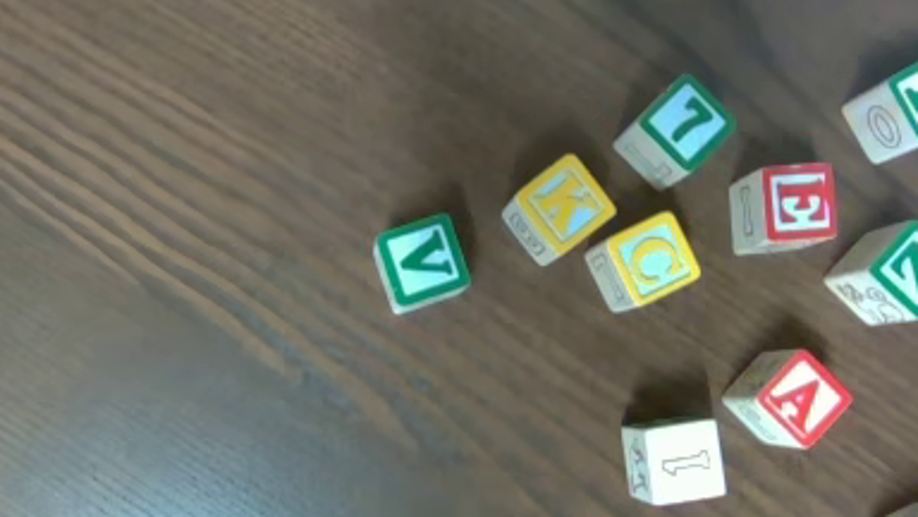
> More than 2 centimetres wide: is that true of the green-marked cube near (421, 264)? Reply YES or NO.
YES
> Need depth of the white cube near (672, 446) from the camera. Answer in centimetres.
30.3 centimetres
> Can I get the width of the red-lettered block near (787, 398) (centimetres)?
3.7 centimetres
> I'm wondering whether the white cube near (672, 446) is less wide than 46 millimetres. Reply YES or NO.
YES
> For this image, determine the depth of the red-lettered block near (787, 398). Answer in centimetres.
30.5 centimetres
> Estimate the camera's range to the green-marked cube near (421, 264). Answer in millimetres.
302 millimetres
